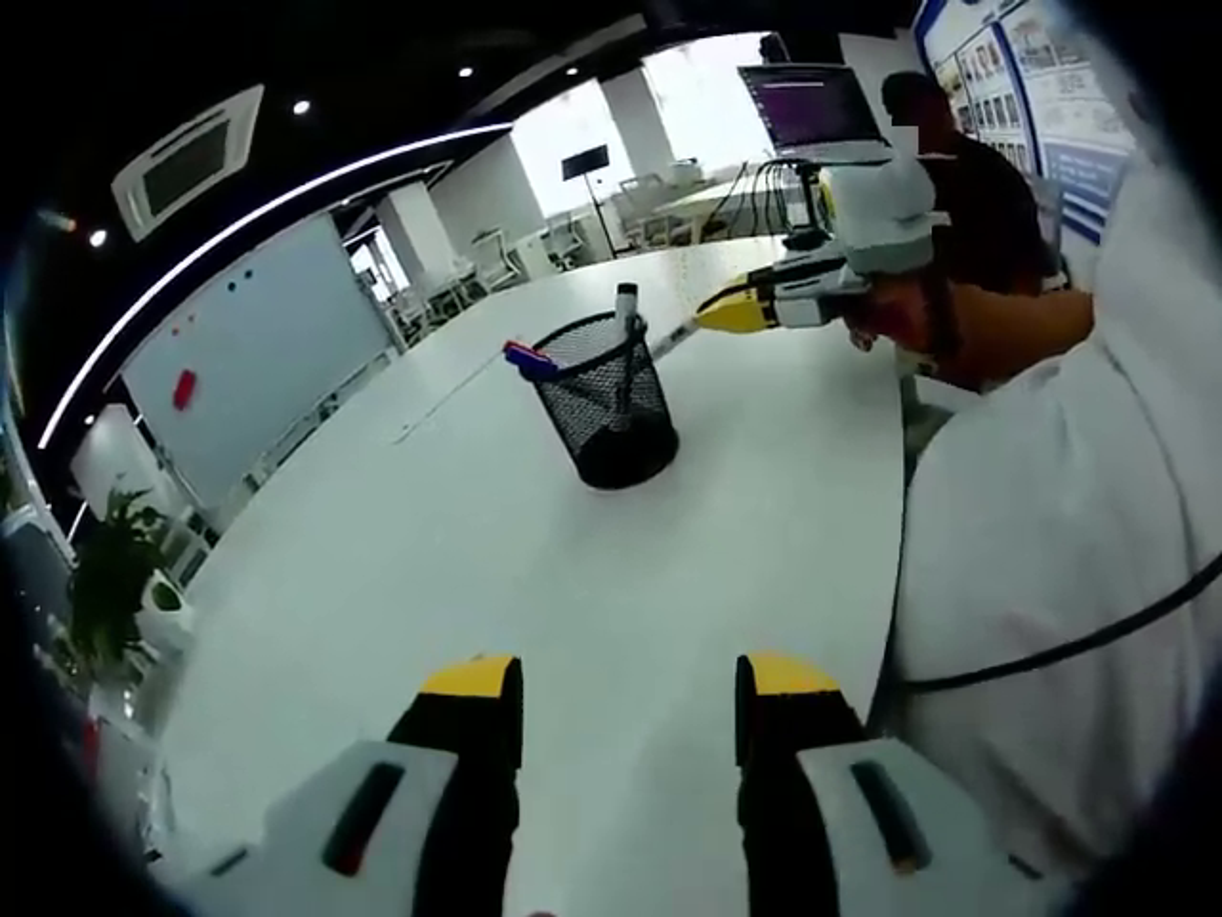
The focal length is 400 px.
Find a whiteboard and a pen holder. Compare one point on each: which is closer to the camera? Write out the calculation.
Whiteboard: pixel (291, 344), depth ≈ 89.4 cm
Pen holder: pixel (604, 400), depth ≈ 24.2 cm
Compare the depths: 24.2 < 89.4
Closer: pen holder
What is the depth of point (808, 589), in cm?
18.0
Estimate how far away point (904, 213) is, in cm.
16.3
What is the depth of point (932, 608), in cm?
13.3
